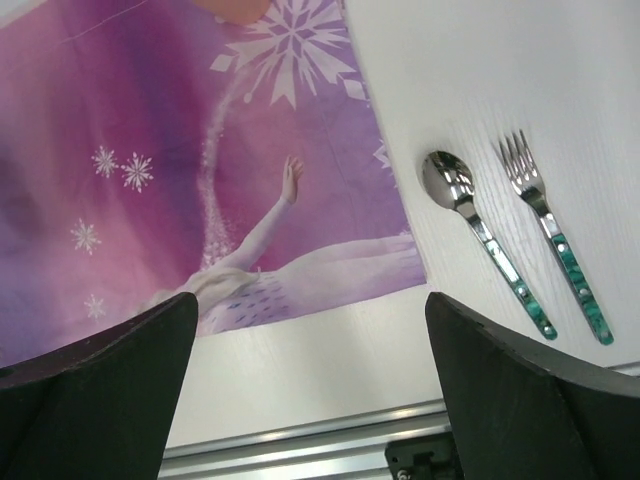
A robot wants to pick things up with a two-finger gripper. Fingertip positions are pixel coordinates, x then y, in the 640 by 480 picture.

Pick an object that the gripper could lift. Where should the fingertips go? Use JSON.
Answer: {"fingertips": [[414, 193], [480, 166]]}

